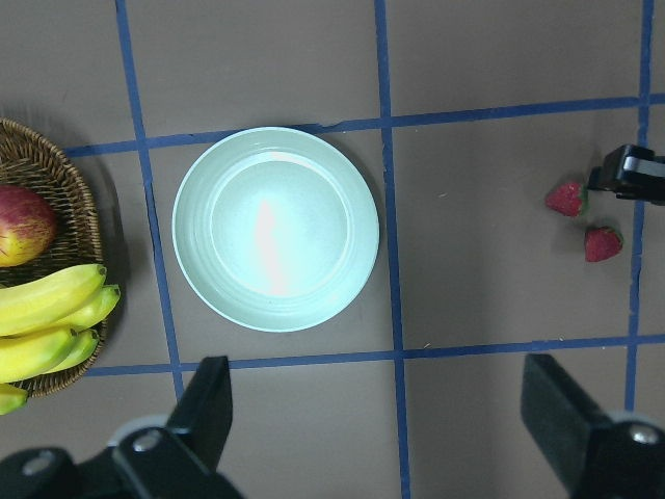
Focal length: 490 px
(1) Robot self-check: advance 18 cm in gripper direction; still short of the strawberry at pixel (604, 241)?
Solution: yes
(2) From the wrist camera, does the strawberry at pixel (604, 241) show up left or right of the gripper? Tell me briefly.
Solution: right
